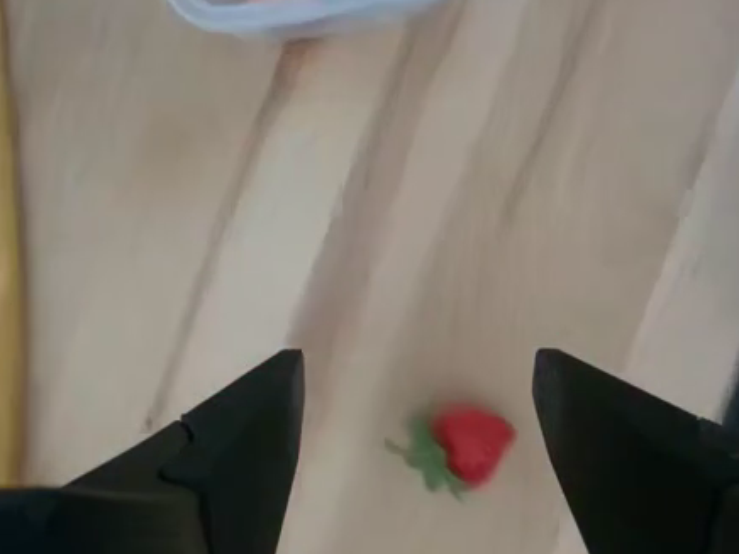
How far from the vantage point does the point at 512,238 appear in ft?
0.772

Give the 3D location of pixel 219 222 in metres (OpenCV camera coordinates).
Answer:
(-0.066, -0.024, 0.244)

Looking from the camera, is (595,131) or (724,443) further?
(595,131)

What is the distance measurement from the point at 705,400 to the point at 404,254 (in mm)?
141

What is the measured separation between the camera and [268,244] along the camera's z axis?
24.2cm

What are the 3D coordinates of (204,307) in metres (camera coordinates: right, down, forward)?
(-0.073, 0.014, 0.243)

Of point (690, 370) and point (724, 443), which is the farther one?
point (690, 370)

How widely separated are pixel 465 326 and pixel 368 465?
0.241 ft

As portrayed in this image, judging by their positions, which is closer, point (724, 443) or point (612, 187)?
point (724, 443)

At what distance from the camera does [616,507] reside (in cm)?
7.7

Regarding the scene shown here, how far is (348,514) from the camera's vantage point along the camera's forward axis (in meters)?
0.237

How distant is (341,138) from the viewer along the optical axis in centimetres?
24.1

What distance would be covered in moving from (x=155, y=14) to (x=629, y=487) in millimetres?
265

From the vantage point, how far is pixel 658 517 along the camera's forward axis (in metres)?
0.067

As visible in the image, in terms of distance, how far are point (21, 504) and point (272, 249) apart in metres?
0.210

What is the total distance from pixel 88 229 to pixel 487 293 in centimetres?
18.0

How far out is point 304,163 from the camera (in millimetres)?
242

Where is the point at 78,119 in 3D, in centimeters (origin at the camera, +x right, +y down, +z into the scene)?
(-13.2, -7.2, 24.9)

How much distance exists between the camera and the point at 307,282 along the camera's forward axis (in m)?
0.241

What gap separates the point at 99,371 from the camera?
245mm

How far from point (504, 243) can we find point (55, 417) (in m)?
0.214
